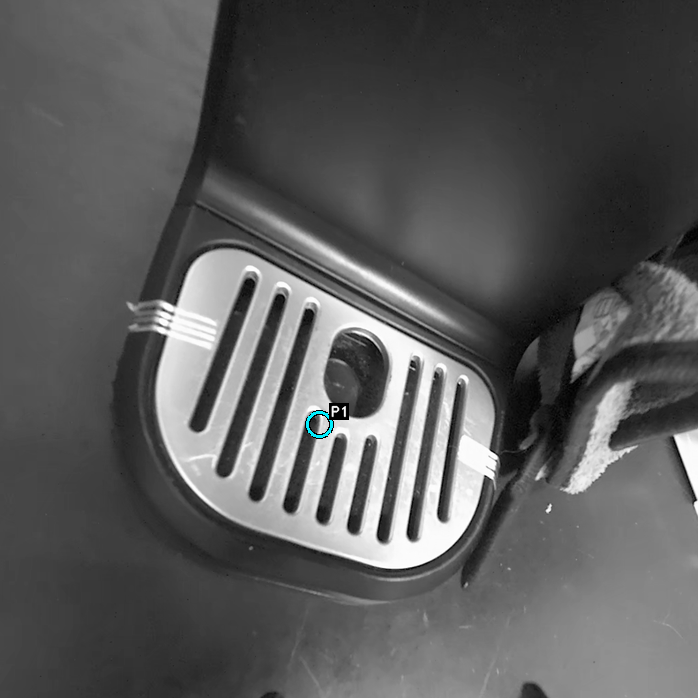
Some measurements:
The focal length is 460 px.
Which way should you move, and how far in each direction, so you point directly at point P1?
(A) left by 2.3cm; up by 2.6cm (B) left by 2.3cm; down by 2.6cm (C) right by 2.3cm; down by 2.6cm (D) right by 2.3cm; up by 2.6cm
(A)
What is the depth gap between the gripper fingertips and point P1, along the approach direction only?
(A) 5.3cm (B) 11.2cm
(A)
